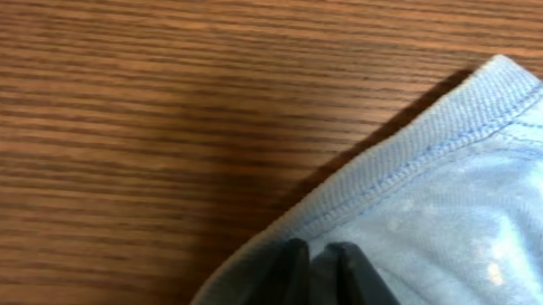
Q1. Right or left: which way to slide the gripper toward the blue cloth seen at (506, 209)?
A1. Right.

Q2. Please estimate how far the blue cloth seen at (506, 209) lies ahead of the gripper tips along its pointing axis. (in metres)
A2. That'd be 0.008 m.

